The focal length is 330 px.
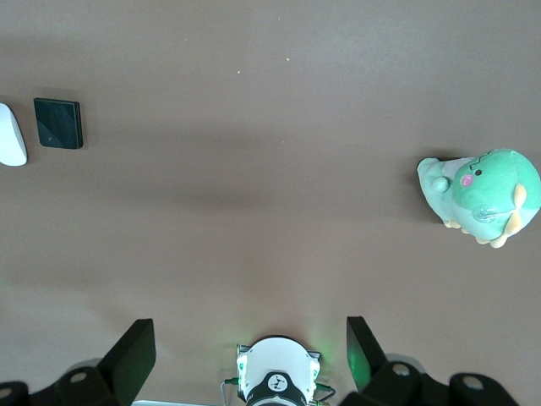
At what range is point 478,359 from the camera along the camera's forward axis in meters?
0.720

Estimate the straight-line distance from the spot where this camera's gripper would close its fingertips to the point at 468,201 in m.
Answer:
0.394

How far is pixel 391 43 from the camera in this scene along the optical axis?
515 mm

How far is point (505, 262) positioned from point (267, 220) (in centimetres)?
47.4

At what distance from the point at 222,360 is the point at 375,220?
0.481 metres

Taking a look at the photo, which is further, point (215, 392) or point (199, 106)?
point (215, 392)

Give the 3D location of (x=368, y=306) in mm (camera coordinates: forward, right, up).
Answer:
(688, 204, -216)

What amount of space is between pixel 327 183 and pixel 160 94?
0.333 m

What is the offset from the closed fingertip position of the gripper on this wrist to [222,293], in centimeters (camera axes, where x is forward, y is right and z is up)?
(53.3, -9.5, -13.1)

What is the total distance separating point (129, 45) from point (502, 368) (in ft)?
3.274

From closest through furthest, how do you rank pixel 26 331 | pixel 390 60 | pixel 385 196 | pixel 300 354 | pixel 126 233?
pixel 390 60
pixel 385 196
pixel 126 233
pixel 300 354
pixel 26 331

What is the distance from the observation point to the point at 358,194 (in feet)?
1.979

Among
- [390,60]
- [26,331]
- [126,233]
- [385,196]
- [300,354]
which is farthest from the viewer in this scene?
[26,331]

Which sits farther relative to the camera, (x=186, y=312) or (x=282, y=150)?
(x=186, y=312)

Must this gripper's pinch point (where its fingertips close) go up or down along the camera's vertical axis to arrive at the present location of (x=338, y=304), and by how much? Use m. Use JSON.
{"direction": "down", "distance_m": 0.153}

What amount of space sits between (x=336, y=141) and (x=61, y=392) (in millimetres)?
534

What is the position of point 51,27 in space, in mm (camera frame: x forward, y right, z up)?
(532, -362, 290)

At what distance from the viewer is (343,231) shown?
0.631 m

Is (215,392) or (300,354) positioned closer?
(300,354)

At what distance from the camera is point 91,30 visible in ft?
1.740

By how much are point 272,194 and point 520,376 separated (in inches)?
27.54

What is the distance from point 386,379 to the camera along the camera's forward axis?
10.0 cm

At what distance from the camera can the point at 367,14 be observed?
50.3 centimetres

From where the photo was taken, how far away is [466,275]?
2.130ft

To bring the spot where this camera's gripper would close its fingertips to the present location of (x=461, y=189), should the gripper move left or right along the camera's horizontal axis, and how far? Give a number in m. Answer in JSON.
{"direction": "right", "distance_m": 0.272}

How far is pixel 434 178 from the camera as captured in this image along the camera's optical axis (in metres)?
0.517

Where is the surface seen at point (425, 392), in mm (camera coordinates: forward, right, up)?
(98, 46, -57)
